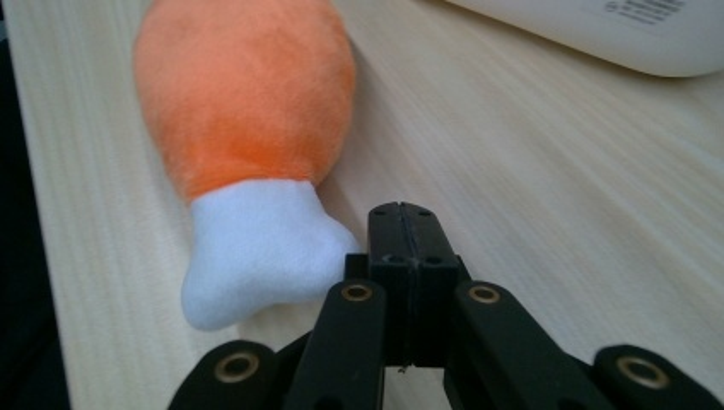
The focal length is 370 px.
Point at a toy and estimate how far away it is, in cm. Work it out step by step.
Pixel: (245, 64)
Endpoints: (166, 169), (346, 131)
Span in pixels = sqrt((346 - 166)^2 + (169 - 131)^2) = 184 px
Actual span: about 5.9 cm
Distance = focal length * actual span / span in pixels = 370 * 5.9 / 184 = 11.9 cm
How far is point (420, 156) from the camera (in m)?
0.15
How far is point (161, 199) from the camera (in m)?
0.15
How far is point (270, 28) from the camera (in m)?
0.12
